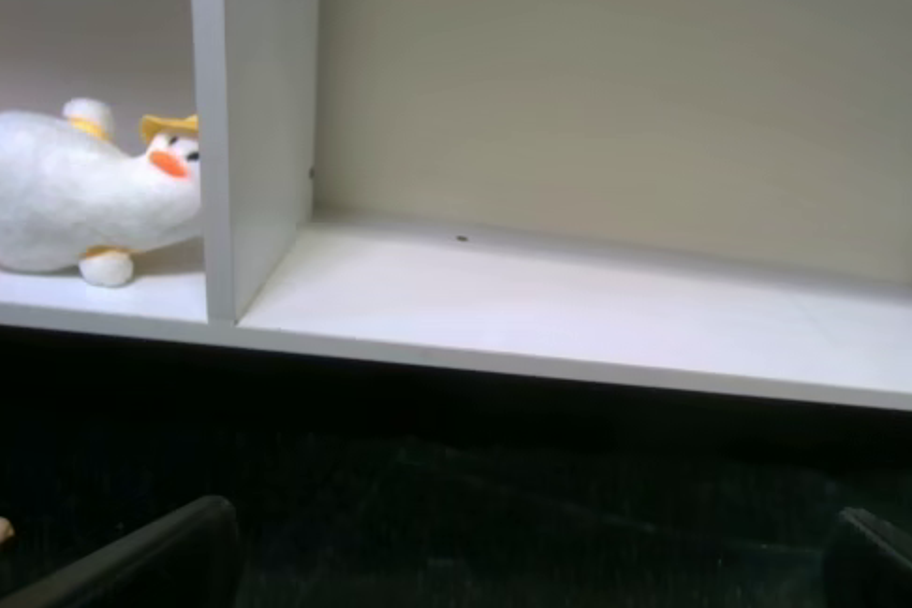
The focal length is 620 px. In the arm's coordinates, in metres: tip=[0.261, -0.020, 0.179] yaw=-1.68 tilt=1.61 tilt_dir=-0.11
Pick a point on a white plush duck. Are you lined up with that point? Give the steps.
White plush duck: at (62, 204)
Going straight down, the gripper lands: below the picture
Offset right in the picture ~ -0.216 m
Offset up in the picture ~ 0.195 m
Picture right, in the arm's axes = (cos(yaw), sin(yaw)) = (cos(-1.68), sin(-1.68)) = (-0.109, -0.994)
Picture up, in the arm's axes = (-sin(yaw), cos(yaw)) = (0.994, -0.109)
Move = offset right * picture right + offset up * picture up = -0.216 * (-0.109, -0.994) + 0.195 * (0.994, -0.109) = (0.217, 0.193) m
Goal = tip + move = (0.261, -0.020) + (0.217, 0.193) = (0.478, 0.173) m
Distance to move = sqrt(0.217**2 + 0.193**2) = 0.290 m
Lined up (within 0.02 m)? 0.290 >= 0.02, so no
